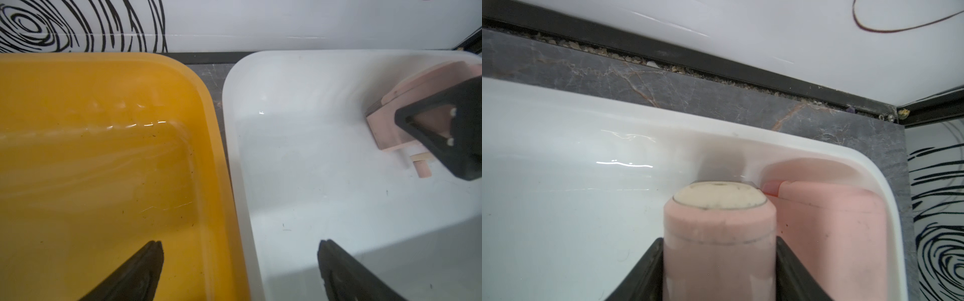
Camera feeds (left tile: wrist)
Q: is the yellow box at <104, 78> more right than the gripper fingers
Yes or no?
A: no
Q: Find how much the yellow box at <104, 78> is above or below the end effector axis, per the wrist camera. Give it in centimetres.
A: up by 7.7
